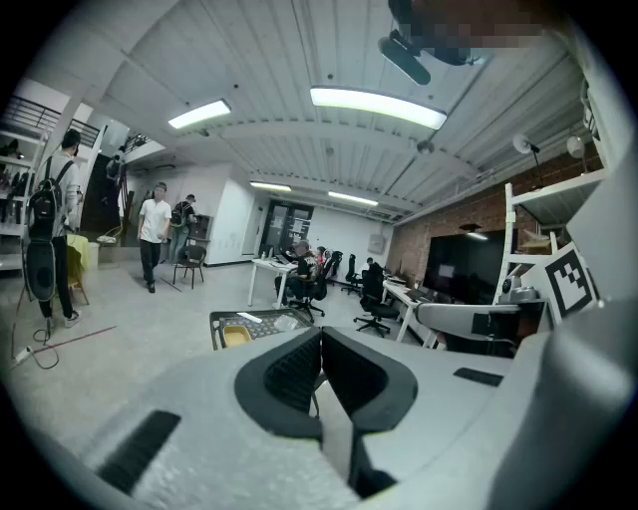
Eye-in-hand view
- Report the depth value at the spot at (x=394, y=245).
A) 2.11 m
B) 9.56 m
C) 4.49 m
D) 0.99 m
- C
- How far is the spot at (x=261, y=288) from the spot at (x=266, y=316)?
A) 0.48 m
B) 0.81 m
C) 2.25 m
D) 1.35 m
- C
- Do you think the spot at (x=187, y=198) or the spot at (x=266, y=316) is closer to the camera?
A) the spot at (x=266, y=316)
B) the spot at (x=187, y=198)
- A
- is the spot at (x=306, y=258) nearer to camera compared to the spot at (x=261, y=288)
A) Yes
B) No
- A
